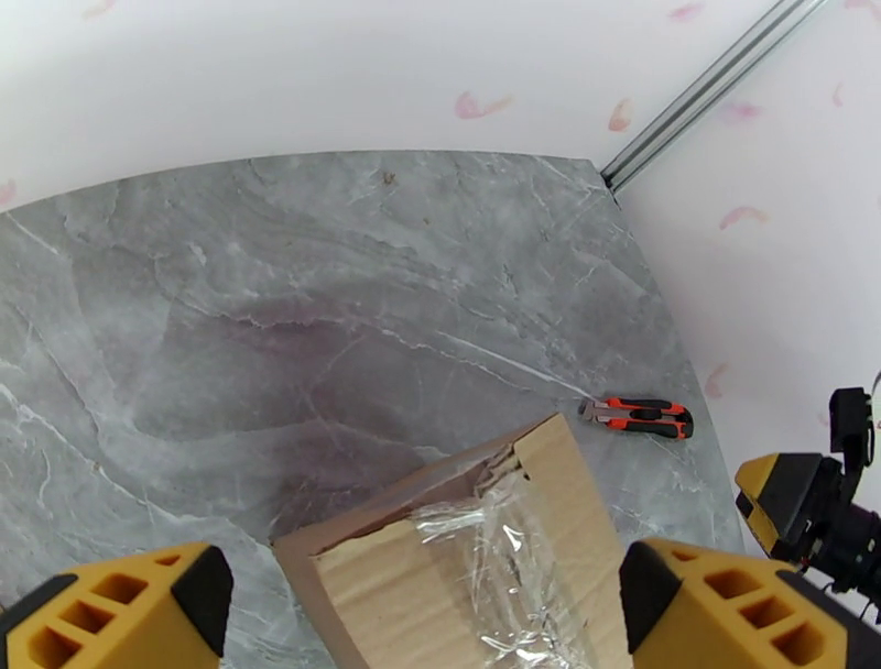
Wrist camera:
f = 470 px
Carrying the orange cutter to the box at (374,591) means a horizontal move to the left in the frame.
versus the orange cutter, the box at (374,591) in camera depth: closer
